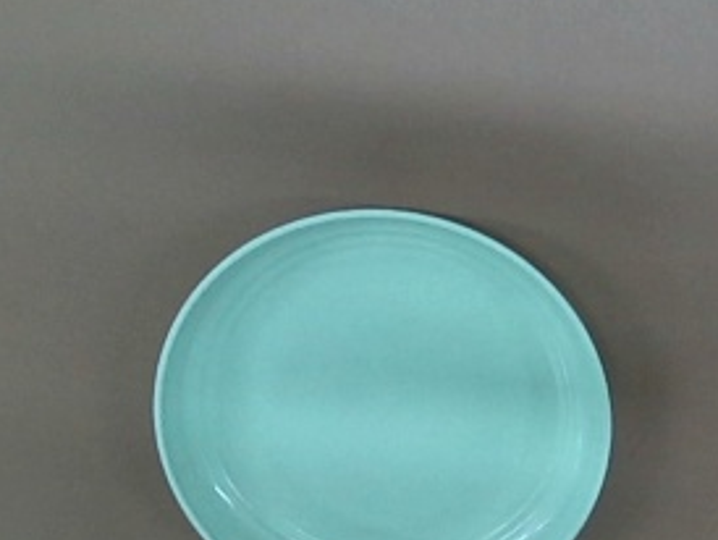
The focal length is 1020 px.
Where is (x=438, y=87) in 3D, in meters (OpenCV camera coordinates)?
(0.033, -0.074, 0.417)

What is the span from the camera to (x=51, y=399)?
0.48 m

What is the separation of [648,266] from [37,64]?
0.27 metres

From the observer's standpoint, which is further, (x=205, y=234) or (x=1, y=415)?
(x=1, y=415)

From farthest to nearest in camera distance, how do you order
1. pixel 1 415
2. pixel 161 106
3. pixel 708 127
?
pixel 1 415 > pixel 161 106 > pixel 708 127

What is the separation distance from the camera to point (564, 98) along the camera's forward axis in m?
0.41

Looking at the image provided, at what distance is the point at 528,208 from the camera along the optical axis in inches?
16.76

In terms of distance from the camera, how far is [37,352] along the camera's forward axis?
1.563 feet

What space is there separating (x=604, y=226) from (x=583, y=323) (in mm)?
44

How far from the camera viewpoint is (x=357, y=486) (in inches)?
18.48

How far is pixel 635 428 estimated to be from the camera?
447 millimetres

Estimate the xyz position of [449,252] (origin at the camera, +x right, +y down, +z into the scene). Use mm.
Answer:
(39, -7, 426)

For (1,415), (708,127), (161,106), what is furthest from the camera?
(1,415)

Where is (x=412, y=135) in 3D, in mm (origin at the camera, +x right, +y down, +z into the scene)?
(23, -55, 424)

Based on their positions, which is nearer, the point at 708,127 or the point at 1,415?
the point at 708,127

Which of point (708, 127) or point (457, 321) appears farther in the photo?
point (457, 321)

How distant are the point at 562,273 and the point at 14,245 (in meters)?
0.24

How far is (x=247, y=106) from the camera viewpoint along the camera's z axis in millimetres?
431

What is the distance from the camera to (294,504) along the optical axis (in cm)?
47.4

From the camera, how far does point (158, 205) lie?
448 mm

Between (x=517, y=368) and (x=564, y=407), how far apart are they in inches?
1.07

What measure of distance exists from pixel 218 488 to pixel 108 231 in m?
0.12

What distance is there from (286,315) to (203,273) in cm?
4.1
